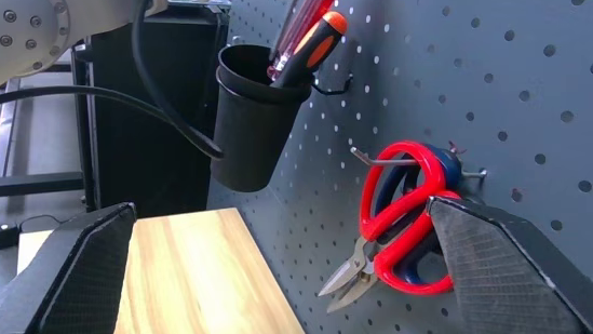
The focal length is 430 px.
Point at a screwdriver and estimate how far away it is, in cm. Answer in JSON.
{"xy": [322, 38], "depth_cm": 30.6}
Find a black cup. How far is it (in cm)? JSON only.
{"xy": [255, 119], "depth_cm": 32.8}
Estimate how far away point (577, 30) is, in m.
0.18
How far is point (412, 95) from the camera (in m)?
0.28
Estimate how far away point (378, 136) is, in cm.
31.2
